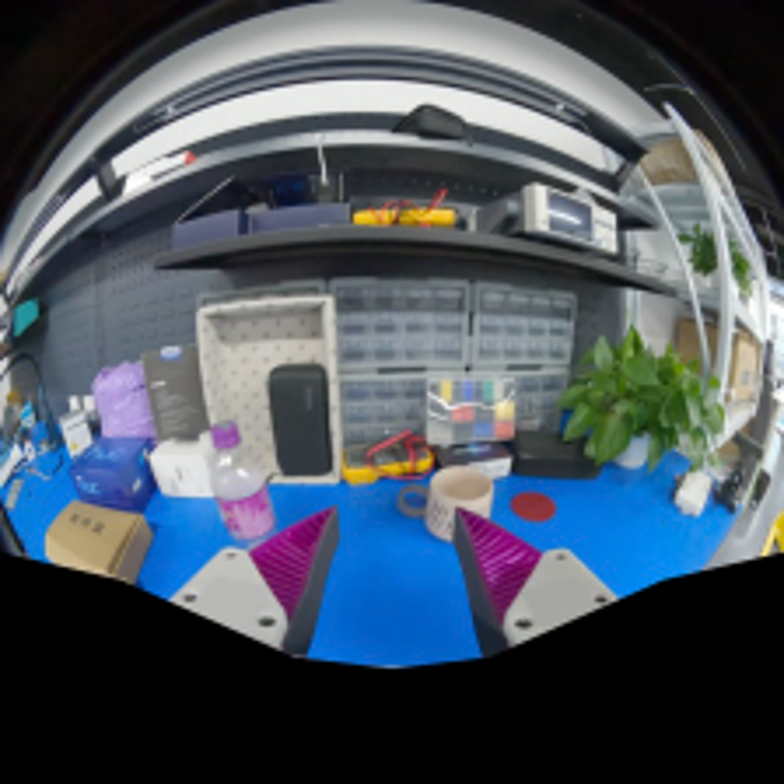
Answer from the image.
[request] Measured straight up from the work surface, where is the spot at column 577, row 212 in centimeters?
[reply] 51.4
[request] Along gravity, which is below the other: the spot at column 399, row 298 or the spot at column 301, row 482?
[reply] spot at column 301, row 482
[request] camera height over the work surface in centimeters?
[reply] 35.0
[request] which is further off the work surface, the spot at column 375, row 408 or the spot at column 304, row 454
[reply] spot at column 375, row 408
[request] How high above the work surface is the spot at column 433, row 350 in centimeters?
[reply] 23.5
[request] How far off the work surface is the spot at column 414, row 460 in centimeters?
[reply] 4.2
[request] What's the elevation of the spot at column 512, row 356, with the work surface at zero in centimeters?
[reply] 21.9
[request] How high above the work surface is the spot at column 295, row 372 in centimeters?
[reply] 22.4
